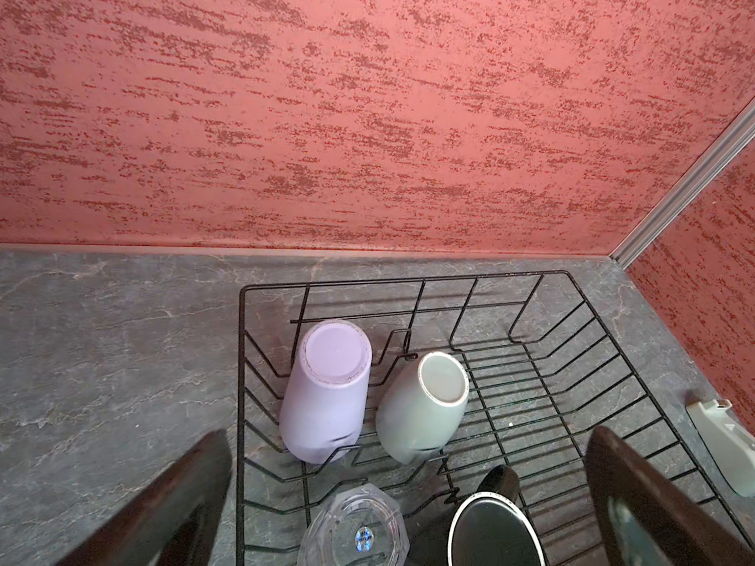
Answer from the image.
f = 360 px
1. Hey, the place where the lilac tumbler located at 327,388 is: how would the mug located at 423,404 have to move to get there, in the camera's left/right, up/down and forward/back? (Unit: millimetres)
left by 76 mm / up by 31 mm / back by 48 mm
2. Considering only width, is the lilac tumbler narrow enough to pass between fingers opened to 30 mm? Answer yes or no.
no
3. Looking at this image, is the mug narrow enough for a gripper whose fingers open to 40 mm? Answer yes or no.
no
